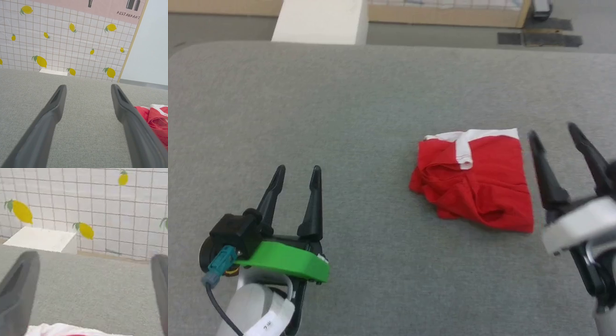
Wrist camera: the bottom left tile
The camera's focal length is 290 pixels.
The distance between the camera and the spot at <66, 251> comes out to 0.966 m.
The segment joining the spot at <66, 251> and the spot at <147, 193> has a length of 0.322 m.
The distance of the spot at <79, 236> from the spot at <74, 189> is about 0.179 m.
From the viewpoint of this photo, the spot at <122, 297> is 0.382 m away.
The segment joining the spot at <97, 230> and the spot at <122, 297> has a length of 0.628 m.
The spot at <79, 236> sits 1.037 m from the camera.
In camera coordinates, the spot at <74, 189> has a depth of 0.948 m.
